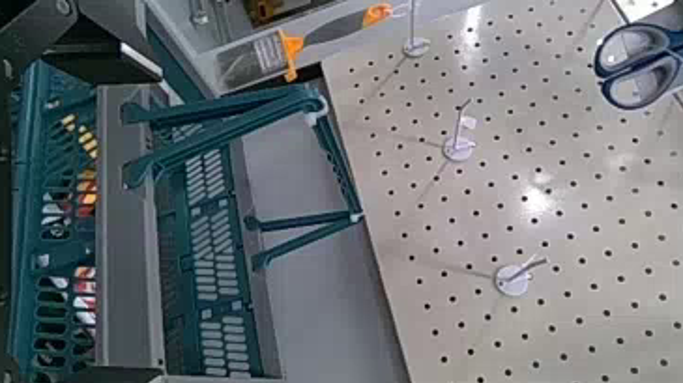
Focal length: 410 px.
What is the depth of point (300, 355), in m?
0.49
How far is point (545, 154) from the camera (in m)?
0.48
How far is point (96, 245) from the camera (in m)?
0.21
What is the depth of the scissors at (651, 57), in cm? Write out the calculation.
Physical span ~ 6.7 cm
Opposite edges: (627, 25), (672, 85)
Span in pixels = sqrt((672 - 627)**2 + (85 - 25)**2) = 75 px
Depth = focal length * physical span / span in pixels = 410 * 6.7 / 75 = 36.6 cm
